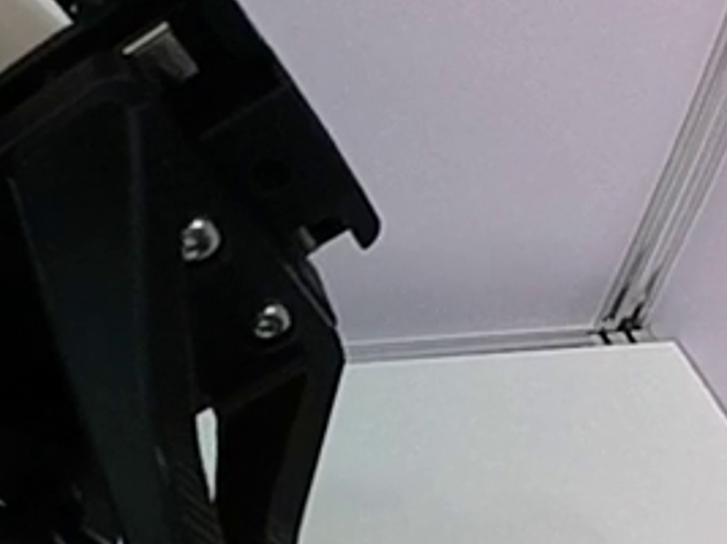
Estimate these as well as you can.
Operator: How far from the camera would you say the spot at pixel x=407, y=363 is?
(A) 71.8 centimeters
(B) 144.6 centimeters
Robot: (A)
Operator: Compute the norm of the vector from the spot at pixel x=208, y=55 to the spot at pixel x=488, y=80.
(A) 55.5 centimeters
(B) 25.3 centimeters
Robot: (A)
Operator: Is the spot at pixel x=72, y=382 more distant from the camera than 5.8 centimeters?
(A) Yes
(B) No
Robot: (A)
